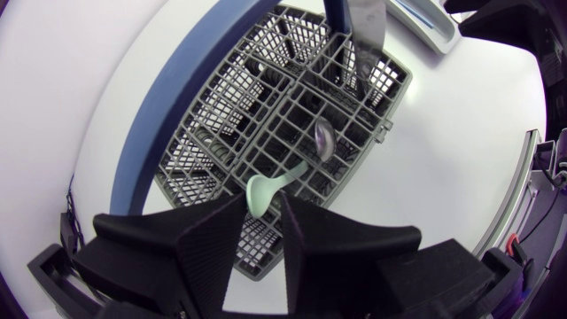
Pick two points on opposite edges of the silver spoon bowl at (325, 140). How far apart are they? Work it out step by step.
Actual size ≈ 2.7 cm
Opposite edges: (325, 119), (325, 161)
Size in the image = 161 − 119 = 42 px
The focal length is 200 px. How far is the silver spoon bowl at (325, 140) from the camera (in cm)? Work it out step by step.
Distance = focal length × actual size ÷ size in the image = 200 × 2.7 ÷ 42 = 12.9 cm
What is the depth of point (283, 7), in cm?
16.1
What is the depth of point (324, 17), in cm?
14.4
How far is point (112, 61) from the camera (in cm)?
39.8
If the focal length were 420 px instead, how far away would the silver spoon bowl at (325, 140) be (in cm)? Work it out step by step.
Distance = focal length × actual size ÷ size in the image = 420 × 2.7 ÷ 42 = 27.0 cm
